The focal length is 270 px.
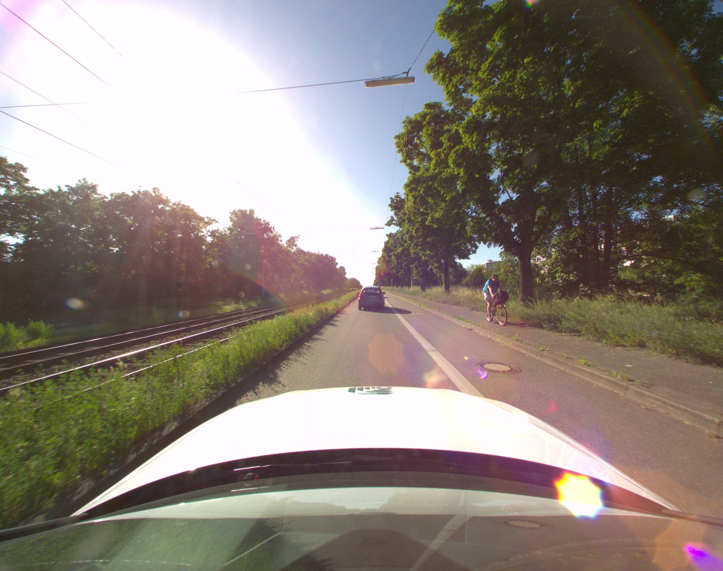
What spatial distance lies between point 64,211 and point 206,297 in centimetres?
2395

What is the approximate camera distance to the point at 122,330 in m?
10.7

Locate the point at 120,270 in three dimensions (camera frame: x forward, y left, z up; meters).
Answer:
(24.22, 22.03, 1.16)

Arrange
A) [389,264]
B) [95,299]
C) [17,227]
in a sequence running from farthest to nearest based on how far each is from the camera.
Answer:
[389,264], [95,299], [17,227]

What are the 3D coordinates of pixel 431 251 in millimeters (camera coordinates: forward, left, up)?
(23422, -5591, 2748)

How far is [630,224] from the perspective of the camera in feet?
48.7

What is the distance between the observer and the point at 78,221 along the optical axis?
23.7m

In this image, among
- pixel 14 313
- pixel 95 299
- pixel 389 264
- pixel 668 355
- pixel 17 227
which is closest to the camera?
pixel 668 355

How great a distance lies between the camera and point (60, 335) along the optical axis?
29.7 feet

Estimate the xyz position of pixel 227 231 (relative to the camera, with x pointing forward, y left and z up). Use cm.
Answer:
(4052, 2079, 775)

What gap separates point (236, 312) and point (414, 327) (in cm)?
1441

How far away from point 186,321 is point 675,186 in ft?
63.7

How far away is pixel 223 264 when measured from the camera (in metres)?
39.5

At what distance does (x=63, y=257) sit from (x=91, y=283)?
388 cm

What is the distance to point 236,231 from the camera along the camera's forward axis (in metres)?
41.4

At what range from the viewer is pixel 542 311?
889 cm

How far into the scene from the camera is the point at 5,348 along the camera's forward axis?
286 inches

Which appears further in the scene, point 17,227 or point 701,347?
point 17,227

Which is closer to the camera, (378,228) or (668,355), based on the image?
(668,355)

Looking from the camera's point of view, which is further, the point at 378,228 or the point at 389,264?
the point at 389,264

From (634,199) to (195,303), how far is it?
34.9 meters

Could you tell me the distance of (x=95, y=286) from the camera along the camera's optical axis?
24.2 m

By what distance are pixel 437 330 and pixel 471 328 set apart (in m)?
1.27
